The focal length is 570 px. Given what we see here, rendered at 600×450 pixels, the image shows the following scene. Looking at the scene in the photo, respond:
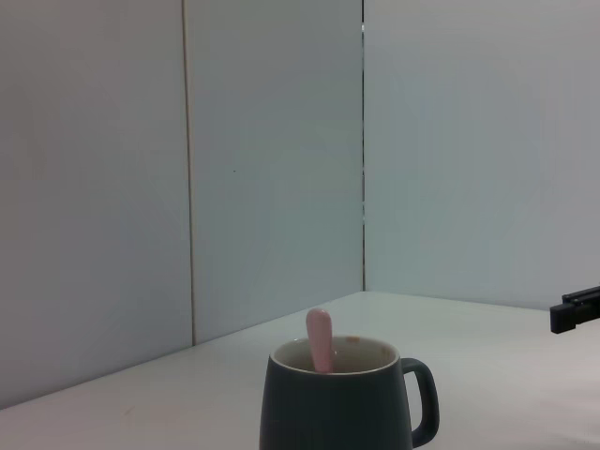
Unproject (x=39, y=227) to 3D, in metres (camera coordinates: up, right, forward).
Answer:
(0.000, -0.228, 0.518)

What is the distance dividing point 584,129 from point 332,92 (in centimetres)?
35.9

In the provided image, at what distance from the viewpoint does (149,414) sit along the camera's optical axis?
48.1cm

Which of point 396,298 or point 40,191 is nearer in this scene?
point 40,191

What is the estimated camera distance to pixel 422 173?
930 millimetres

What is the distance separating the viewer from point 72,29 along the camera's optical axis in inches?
20.89

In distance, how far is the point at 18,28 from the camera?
49.3cm

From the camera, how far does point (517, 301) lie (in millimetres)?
867

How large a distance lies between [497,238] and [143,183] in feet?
1.783

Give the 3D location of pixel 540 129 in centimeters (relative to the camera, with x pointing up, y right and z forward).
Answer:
(13.9, 35.1, 82.0)

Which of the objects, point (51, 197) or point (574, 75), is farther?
point (574, 75)

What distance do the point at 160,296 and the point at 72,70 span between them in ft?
0.817

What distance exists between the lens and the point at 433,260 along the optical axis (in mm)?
936

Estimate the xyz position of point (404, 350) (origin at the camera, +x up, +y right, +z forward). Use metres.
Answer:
(-0.139, 0.125, 0.647)

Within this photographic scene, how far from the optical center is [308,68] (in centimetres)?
83.2

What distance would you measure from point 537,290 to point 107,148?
0.635 m

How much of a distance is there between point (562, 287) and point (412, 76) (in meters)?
0.392

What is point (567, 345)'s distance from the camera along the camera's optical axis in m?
0.652

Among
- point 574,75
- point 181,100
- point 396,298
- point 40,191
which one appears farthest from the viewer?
point 396,298

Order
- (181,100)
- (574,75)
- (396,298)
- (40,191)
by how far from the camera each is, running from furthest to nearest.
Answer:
(396,298) → (574,75) → (181,100) → (40,191)

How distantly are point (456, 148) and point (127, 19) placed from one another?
1.746ft

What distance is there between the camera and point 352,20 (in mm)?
920

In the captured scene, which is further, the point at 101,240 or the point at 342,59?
the point at 342,59
